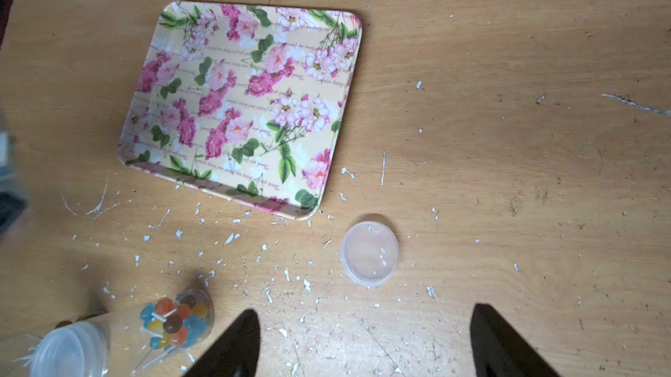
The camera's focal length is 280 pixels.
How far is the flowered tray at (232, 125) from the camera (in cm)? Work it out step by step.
True size: about 21.6 cm
Opposite edges: (213, 193), (267, 6)
Size in the image = sqrt((267 - 213)^2 + (193 - 6)^2) = 195 px
Distance from the camera = focal length * true size / size in the image = 280 * 21.6 / 195 = 31.0 cm
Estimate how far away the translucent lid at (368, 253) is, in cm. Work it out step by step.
True size: about 5.6 cm
Opposite edges: (340, 253), (398, 253)
Size in the image = 398 - 340 = 58 px
Distance from the camera = focal length * true size / size in the image = 280 * 5.6 / 58 = 27.0 cm
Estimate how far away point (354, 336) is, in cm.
26.5
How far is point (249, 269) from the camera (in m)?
0.306
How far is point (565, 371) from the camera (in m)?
0.219
